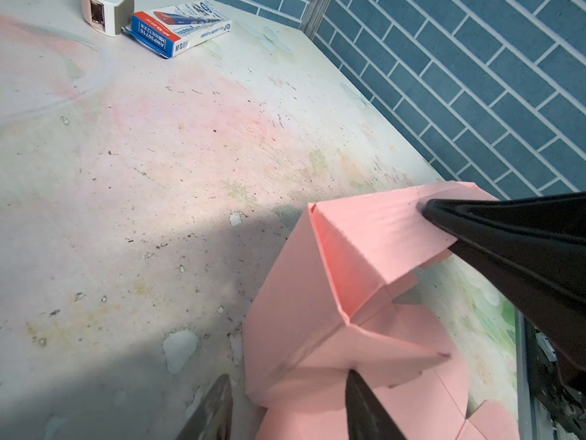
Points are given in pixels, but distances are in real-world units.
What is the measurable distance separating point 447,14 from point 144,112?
25.53 inches

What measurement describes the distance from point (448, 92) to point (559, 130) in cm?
21.3

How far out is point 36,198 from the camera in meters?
0.142

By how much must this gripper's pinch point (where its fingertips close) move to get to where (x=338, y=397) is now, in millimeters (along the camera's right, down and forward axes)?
(27, 30, 36)

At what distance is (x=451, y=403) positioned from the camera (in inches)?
8.20

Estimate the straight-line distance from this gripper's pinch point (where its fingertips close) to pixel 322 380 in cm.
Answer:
2.3

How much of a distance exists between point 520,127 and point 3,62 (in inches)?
30.25

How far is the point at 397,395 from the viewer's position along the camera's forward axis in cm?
18.4

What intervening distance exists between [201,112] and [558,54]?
637 mm

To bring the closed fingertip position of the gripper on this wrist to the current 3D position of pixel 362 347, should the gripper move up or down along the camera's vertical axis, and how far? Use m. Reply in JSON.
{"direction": "up", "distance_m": 0.018}

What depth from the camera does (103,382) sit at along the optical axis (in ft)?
0.358

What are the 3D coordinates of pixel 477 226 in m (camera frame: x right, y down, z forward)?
(0.080, 0.003, 0.109)

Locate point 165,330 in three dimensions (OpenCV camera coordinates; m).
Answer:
(-0.073, 0.059, 0.134)

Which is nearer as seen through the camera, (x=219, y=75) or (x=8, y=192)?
(x=8, y=192)

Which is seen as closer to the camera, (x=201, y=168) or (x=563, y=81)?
(x=201, y=168)

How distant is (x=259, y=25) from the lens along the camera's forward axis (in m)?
0.542

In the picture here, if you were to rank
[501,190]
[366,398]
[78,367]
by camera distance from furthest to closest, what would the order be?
1. [501,190]
2. [78,367]
3. [366,398]

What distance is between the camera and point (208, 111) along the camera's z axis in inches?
10.88

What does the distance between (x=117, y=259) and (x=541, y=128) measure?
2.398ft

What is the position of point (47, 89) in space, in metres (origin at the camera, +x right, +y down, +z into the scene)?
(-0.187, -0.093, 0.191)

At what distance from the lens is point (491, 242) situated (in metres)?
0.105

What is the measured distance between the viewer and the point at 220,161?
9.43 inches

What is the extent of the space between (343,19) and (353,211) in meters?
0.774

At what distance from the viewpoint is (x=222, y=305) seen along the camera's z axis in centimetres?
15.9

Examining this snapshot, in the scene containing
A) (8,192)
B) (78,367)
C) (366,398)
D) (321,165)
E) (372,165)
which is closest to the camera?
(366,398)

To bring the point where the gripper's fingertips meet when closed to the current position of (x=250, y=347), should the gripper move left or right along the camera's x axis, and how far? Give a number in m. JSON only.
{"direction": "left", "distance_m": 0.021}

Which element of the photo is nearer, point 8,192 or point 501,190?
point 8,192
